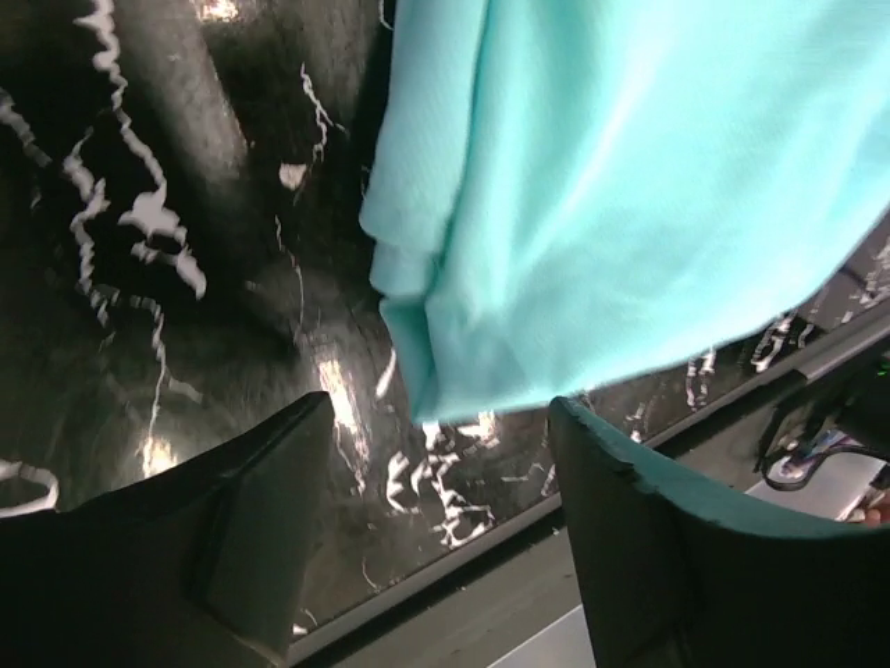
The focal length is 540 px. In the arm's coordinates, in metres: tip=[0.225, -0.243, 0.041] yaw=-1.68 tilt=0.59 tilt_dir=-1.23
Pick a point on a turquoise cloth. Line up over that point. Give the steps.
Turquoise cloth: at (616, 181)
Where the gripper would land: (440, 409)
Gap right in the picture ≈ 0.054 m
Gap up in the picture ≈ 0.054 m
Picture right, in the arm's axes = (cos(yaw), sin(yaw)) = (cos(-1.68), sin(-1.68)) = (-0.109, -0.994)
Picture up, in the arm's axes = (-sin(yaw), cos(yaw)) = (0.994, -0.109)
Move = gap right · picture right + gap up · picture up = 0.054 · (-0.109, -0.994) + 0.054 · (0.994, -0.109) = (0.048, -0.060) m
New position = tip + move = (0.225, -0.243) + (0.048, -0.060) = (0.273, -0.303) m
Distance to move = √(0.048² + (-0.060)²) = 0.077 m
Lined up to begin with (within 0.02 m)? 0.077 ≥ 0.02, so no
